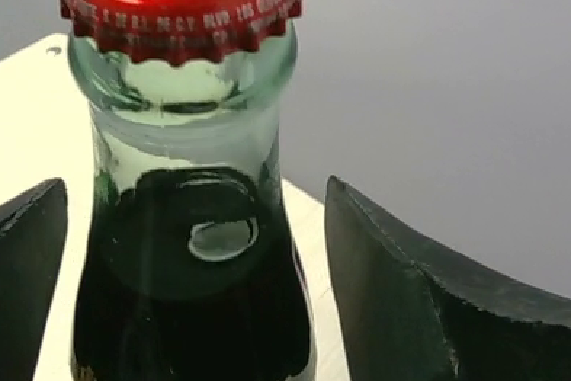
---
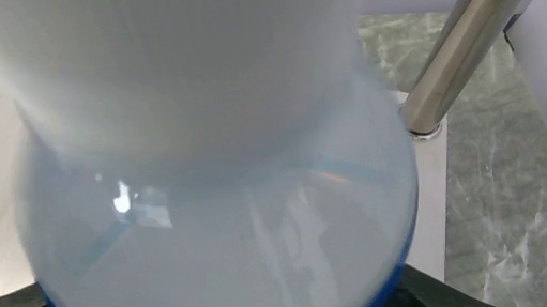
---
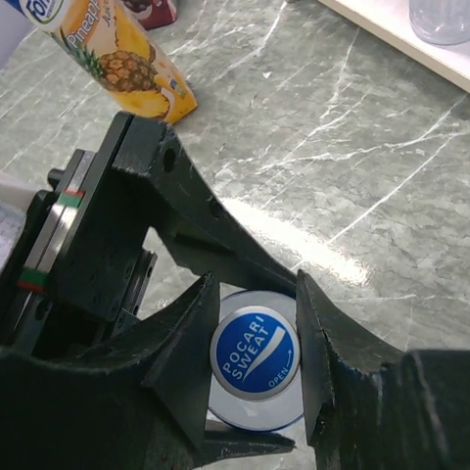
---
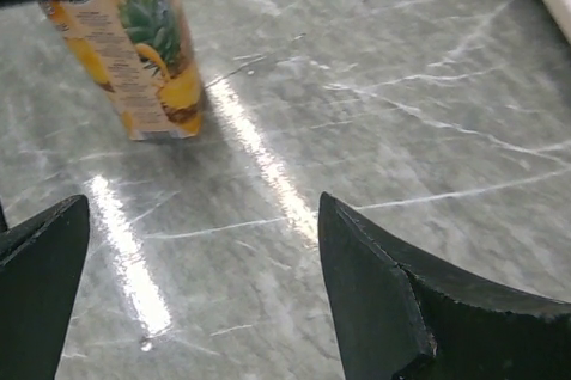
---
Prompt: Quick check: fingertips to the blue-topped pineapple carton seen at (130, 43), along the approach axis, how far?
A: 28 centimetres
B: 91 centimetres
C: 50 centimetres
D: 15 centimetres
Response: D

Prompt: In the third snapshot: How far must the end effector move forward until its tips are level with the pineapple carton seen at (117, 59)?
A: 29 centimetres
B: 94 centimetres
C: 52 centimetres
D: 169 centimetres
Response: A

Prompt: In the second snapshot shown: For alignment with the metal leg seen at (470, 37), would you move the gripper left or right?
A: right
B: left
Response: A

